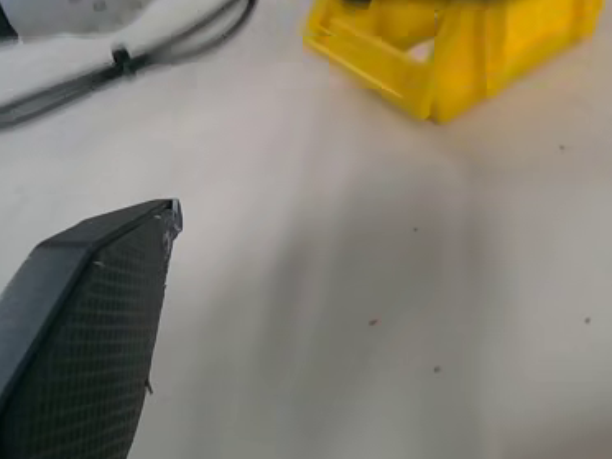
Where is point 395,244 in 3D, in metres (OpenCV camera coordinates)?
(0.043, 0.007, 0.316)

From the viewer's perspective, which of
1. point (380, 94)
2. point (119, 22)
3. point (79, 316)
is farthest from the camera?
point (380, 94)

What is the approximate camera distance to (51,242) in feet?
0.263

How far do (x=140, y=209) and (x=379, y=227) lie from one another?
9.29 inches

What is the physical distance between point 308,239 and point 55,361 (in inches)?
10.47

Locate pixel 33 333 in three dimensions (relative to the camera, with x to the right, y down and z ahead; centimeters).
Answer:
(-2.6, 1.0, 6.6)

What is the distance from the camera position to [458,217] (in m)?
0.320

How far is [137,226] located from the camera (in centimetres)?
9.1

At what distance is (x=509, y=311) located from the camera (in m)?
0.275

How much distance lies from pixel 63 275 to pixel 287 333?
0.226 m

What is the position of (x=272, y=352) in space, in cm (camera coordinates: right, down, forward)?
(-1.4, 5.2, 29.0)

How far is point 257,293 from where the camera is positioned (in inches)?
12.40

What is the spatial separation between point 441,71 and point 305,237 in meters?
0.118

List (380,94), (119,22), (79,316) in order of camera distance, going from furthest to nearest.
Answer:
1. (380,94)
2. (119,22)
3. (79,316)

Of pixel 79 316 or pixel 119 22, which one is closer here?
pixel 79 316

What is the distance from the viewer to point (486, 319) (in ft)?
0.901

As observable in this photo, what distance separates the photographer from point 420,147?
366 mm

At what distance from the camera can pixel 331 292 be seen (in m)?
0.305

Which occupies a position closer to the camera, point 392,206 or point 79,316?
point 79,316

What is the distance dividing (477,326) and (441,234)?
0.056m

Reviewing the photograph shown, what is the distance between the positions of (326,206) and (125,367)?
10.50 inches

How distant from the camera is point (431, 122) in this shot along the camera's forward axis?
0.380 meters

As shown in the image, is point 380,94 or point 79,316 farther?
point 380,94
